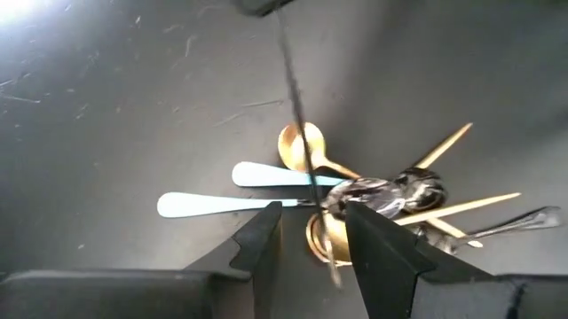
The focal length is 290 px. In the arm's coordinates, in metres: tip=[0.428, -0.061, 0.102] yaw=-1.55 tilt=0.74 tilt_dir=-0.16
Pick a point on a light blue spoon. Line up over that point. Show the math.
Light blue spoon: at (253, 174)
Where the gripper would land: (278, 242)
Gap right in the image ≈ -0.019 m
Gap up in the image ≈ 0.049 m
Image right, in the arm's axes = (cos(yaw), sin(yaw)) = (cos(-1.55), sin(-1.55)) = (0.021, -1.000)
Image up, in the arm's axes = (-sin(yaw), cos(yaw)) = (1.000, 0.021)
Move = gap right × image right + gap up × image up = -0.019 × (0.021, -1.000) + 0.049 × (1.000, 0.021) = (0.049, 0.020) m
Goal = tip + move = (0.428, -0.061) + (0.049, 0.020) = (0.477, -0.041) m
Length of the move = √(0.049² + 0.020²) = 0.053 m
Lined up before the move (within 0.02 m)? 0.053 ≥ 0.02, so no
